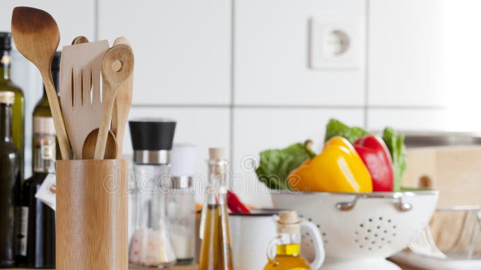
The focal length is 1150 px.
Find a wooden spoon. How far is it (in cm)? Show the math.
Position in the image: (41, 54)
Endpoints: (25, 6), (68, 158)
Size in the image = √((68 − 25)² + (158 − 6)²) = 158 px
True size ≈ 17.9 cm
Distance from the camera = focal length × true size ÷ size in the image = 1150 × 17.9 ÷ 158 = 130.3 cm
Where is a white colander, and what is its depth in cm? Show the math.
Position in the image: (361, 232)
Endpoints: (276, 207), (424, 227)
Size in the image = √((424 − 276)² + (227 − 207)²) = 149 px
True size ≈ 21.1 cm
Distance from the camera = focal length × true size ÷ size in the image = 1150 × 21.1 ÷ 149 = 162.9 cm
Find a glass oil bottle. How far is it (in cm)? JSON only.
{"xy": [215, 233], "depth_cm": 151.7}
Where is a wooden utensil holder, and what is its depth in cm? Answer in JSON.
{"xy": [91, 242], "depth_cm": 128.7}
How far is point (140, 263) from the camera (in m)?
1.559
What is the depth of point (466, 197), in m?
2.156
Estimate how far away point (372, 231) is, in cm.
161.2
